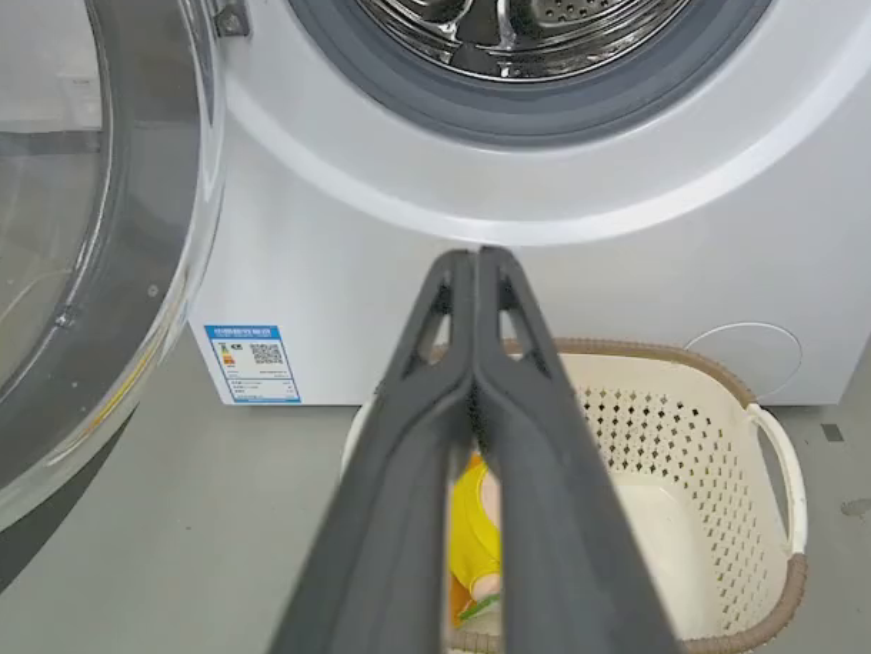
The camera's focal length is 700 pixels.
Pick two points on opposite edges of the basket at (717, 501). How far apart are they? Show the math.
Physical size ≈ 22.9 cm
Edges: (653, 346), (773, 636)
Size in the image = sqrt((773 - 653)^2 + (636 - 346)^2) = 314 px
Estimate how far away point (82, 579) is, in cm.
60.1
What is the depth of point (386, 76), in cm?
49.9
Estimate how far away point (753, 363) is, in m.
0.634
